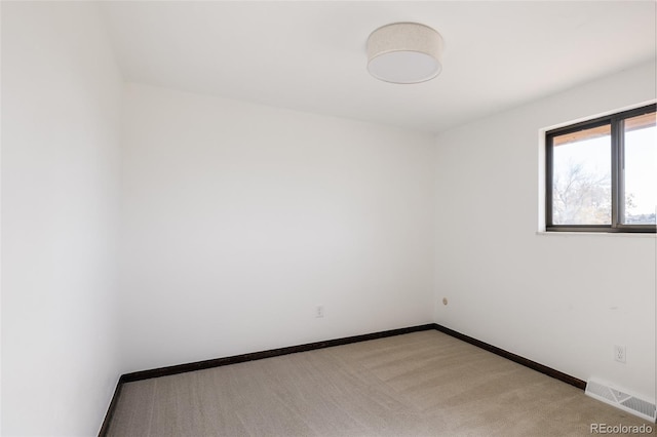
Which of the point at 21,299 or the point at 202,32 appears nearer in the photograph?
the point at 21,299

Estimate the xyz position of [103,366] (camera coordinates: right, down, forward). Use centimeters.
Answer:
(-140, 92, 210)

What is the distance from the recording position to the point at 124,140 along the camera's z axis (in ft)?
9.06

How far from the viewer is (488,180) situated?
3.58 meters

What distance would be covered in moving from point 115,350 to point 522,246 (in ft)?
11.7

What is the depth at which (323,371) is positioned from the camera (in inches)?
116

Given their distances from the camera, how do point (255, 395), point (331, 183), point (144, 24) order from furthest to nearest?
point (331, 183), point (255, 395), point (144, 24)

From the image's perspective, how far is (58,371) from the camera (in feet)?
4.31

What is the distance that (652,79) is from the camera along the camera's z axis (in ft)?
7.73

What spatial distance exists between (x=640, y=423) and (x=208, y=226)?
3.49 metres

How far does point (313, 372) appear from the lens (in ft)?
9.61

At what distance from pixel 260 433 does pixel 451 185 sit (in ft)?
10.6

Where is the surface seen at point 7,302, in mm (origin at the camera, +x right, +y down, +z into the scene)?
(-888, 232, 934)

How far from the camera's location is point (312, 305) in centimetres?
352

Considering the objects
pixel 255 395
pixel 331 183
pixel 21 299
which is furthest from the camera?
pixel 331 183

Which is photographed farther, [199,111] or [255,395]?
[199,111]

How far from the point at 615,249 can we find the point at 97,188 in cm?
358

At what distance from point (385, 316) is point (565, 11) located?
3169 mm

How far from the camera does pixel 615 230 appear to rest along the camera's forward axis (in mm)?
2619

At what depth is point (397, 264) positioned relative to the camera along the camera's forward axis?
4.06 metres

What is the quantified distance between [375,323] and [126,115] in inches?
126

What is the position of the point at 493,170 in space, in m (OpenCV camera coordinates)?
(1.72, -0.50, 3.52)
